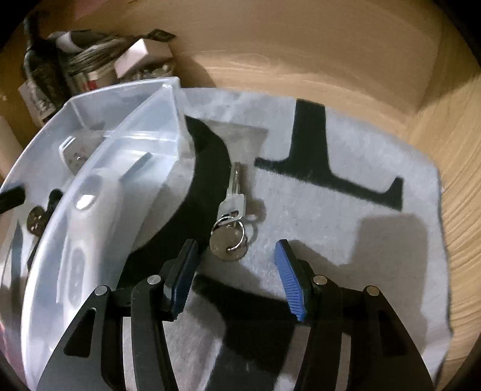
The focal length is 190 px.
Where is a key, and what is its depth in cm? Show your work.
Pixel: (224, 236)
Opposite edges: (209, 244), (246, 241)
Span in the image = √((246 - 209)² + (244 - 241)²) = 37 px
True span ≈ 2.5 cm
Depth = focal length · true span / span in the image = 190 · 2.5 / 37 = 12.8 cm
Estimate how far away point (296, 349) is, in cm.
8.1
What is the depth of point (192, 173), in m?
0.157
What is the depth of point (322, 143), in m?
0.180
